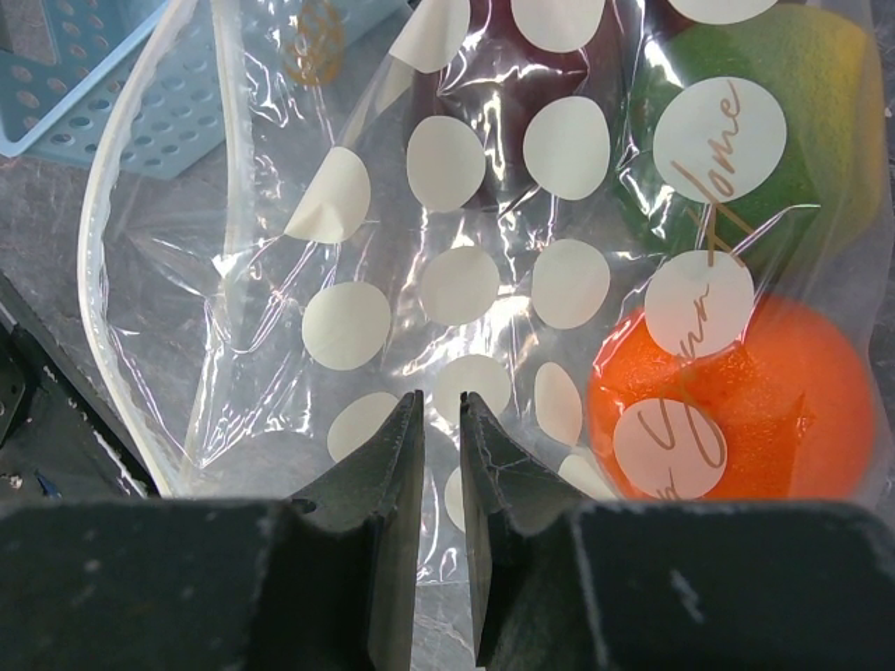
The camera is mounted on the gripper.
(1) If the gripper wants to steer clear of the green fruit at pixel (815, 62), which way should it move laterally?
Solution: left
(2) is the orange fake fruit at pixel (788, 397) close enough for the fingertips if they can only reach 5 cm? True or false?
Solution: False
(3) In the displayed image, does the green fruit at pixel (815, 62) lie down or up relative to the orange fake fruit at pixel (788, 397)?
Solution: up
